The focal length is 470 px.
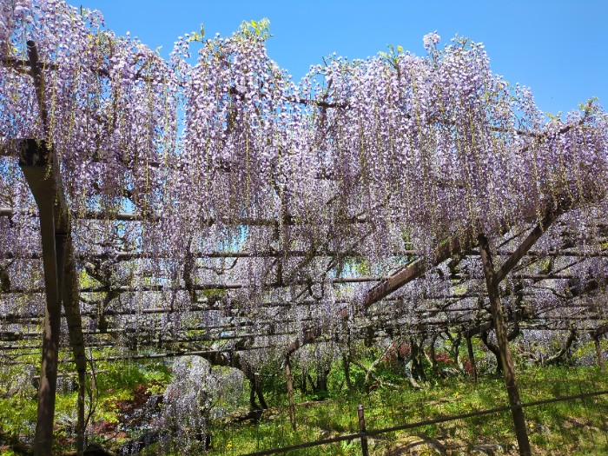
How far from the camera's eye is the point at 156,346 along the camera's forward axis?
10.1m

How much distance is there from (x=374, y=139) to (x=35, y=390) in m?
9.78

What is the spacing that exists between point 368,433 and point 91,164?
357 cm

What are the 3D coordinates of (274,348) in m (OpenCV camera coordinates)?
(-0.81, 3.25, 12.62)

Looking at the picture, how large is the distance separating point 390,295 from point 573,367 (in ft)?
32.8

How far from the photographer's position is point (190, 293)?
23.7ft

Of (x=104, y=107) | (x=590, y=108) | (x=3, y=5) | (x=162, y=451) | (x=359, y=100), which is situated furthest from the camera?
(x=162, y=451)

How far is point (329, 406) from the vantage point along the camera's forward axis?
11.8 meters

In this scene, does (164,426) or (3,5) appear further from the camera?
(164,426)

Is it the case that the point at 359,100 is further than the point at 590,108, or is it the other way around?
the point at 590,108

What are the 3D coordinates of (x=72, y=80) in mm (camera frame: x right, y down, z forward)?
(-1697, -1082, 3434)

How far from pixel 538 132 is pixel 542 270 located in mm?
5769

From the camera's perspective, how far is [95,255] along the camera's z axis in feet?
19.1

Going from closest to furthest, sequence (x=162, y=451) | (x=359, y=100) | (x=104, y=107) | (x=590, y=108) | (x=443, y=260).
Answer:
(x=104, y=107), (x=359, y=100), (x=590, y=108), (x=443, y=260), (x=162, y=451)

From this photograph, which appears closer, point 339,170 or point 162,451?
point 339,170

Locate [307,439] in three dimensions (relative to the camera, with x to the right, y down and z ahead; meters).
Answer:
(0.08, 4.09, 9.05)

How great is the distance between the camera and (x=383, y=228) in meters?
6.22

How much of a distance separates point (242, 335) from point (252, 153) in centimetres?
745

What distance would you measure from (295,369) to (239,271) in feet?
40.5

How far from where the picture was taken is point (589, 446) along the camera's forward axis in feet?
22.6

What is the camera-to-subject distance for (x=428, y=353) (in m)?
18.9

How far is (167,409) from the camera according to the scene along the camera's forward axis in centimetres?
1096

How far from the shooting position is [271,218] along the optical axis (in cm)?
497
